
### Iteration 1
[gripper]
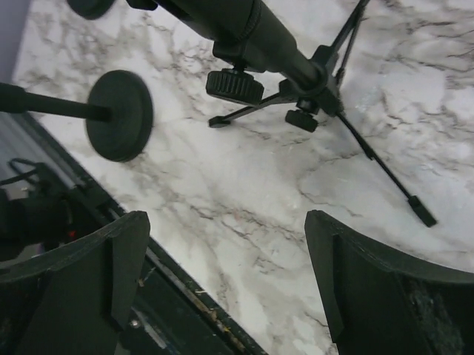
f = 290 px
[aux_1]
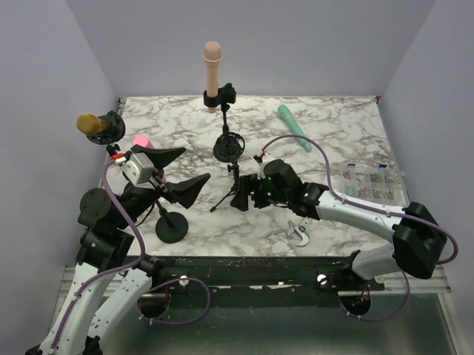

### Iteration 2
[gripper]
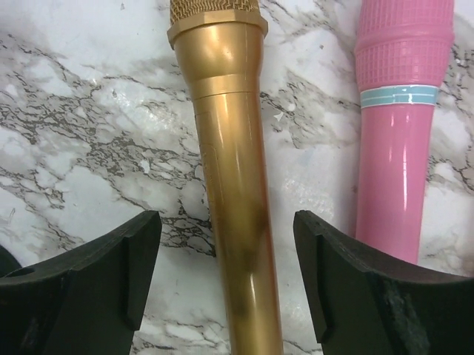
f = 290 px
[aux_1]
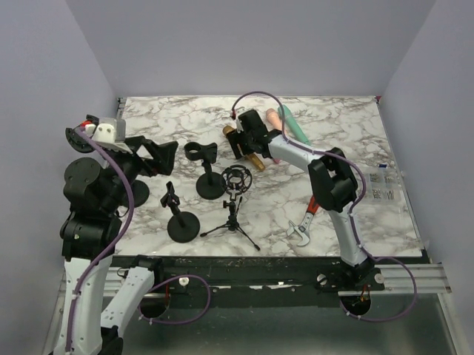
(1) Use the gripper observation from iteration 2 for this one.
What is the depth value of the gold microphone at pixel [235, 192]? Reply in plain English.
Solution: Maybe 14.3cm.
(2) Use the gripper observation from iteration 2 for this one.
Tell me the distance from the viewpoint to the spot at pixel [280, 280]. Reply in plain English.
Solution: I'd say 18.5cm.
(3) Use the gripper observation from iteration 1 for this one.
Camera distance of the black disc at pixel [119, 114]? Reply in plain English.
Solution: Depth: 33.1cm.
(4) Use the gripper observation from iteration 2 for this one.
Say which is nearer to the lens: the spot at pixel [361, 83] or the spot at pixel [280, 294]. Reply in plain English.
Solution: The spot at pixel [361, 83], it seems.
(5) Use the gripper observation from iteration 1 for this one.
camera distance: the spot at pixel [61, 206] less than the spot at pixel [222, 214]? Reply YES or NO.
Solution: NO
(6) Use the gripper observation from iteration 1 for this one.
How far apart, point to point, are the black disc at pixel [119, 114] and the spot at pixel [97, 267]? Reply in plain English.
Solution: Roughly 27.5cm.
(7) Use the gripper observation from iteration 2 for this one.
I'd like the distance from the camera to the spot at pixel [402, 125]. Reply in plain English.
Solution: Looks like 14.3cm.
